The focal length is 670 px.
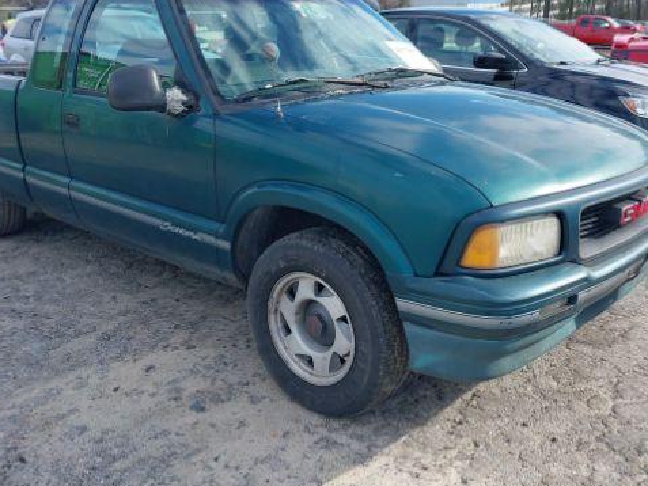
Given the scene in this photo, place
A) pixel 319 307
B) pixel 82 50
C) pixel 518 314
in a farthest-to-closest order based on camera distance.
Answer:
1. pixel 82 50
2. pixel 319 307
3. pixel 518 314

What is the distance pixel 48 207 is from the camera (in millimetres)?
4342

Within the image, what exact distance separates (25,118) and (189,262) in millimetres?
1682

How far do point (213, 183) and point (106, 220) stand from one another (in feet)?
3.44

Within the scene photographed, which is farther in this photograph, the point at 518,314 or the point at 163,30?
the point at 163,30

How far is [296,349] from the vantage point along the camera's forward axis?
9.67ft

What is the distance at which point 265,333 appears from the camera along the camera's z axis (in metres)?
3.01

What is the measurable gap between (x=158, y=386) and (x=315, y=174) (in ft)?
4.21

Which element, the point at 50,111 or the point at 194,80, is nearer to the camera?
the point at 194,80

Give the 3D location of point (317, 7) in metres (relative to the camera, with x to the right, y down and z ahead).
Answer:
(-0.04, -1.33, 3.75)

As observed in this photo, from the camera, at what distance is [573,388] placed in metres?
3.11

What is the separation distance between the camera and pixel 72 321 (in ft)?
12.5

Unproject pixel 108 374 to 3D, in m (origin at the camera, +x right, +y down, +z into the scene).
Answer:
(-1.04, 0.63, 3.24)

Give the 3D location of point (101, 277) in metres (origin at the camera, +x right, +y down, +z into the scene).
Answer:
(-1.47, 0.23, 4.41)

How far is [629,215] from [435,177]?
3.16ft

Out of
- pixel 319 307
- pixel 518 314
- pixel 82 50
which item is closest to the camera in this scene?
pixel 518 314

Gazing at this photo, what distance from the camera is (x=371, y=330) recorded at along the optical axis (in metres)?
2.56

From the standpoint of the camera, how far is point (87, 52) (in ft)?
12.4

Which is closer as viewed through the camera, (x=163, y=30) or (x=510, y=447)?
(x=510, y=447)

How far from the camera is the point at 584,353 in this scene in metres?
3.40

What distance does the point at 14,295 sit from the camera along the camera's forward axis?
415 cm

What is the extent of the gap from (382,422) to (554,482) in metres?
0.71

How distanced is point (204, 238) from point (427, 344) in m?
1.30
